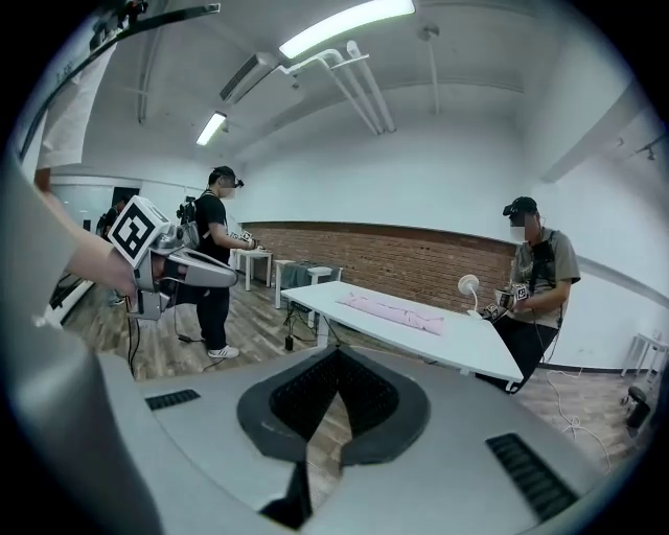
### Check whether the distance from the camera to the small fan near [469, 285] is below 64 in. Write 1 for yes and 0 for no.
1

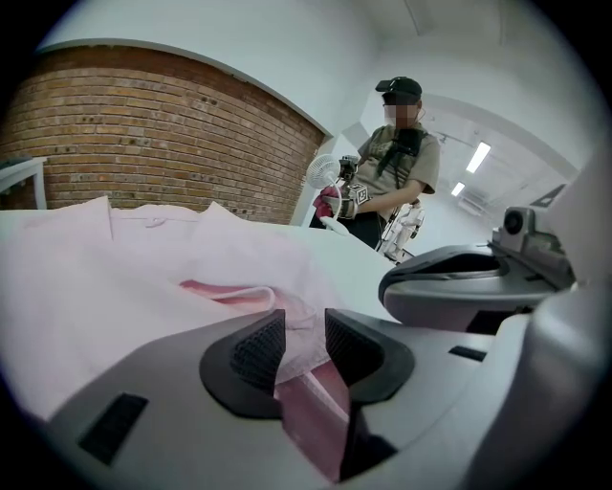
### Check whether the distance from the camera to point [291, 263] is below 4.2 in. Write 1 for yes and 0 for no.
0

